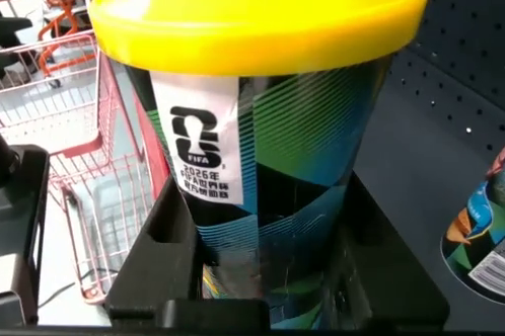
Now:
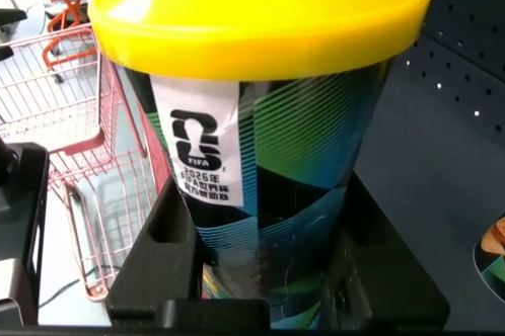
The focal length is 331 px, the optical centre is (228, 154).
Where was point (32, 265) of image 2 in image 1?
[33, 261]
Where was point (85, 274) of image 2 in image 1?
[81, 277]
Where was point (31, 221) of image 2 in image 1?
[32, 219]
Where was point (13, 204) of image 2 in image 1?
[15, 203]
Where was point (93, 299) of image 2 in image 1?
[89, 301]
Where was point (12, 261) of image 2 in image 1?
[14, 256]
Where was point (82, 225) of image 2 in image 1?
[78, 228]
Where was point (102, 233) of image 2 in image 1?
[98, 236]
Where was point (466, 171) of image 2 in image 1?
[439, 171]
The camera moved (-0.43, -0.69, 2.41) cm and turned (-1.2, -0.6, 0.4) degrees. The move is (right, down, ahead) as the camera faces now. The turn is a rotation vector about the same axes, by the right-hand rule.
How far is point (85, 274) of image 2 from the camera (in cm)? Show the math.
Same point in image 1: (81, 277)
Lens distortion: small
Without the rotation = (81, 277) rotated by (1.2, 0.6, -0.4) degrees = (87, 270)
Parallax in y = 270 - 274 = -4 px, too small to triangulate
Depth ≈ 116.6 cm
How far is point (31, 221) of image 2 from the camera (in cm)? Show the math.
Same point in image 1: (32, 219)
Lens distortion: small
Without the rotation = (32, 219) rotated by (1.2, 0.6, -0.4) degrees = (38, 213)
Parallax in y = 213 - 221 = -8 px, too small to triangulate
Depth ≈ 44.3 cm
